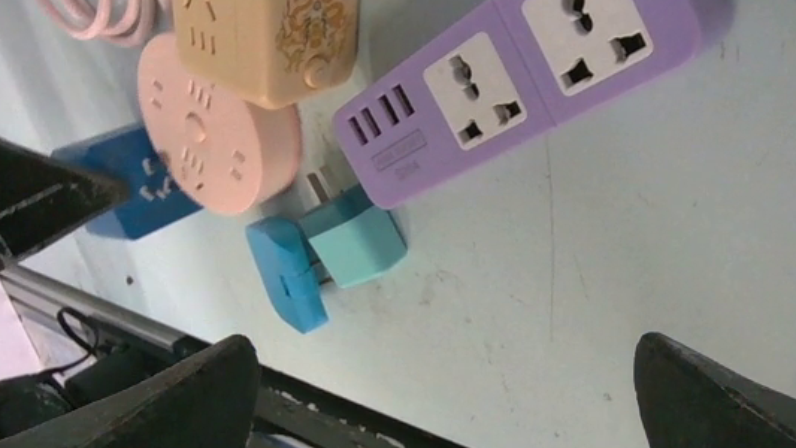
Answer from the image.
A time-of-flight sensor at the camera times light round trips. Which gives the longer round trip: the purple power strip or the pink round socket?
the pink round socket
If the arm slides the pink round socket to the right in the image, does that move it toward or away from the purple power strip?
toward
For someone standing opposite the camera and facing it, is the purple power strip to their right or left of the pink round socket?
left
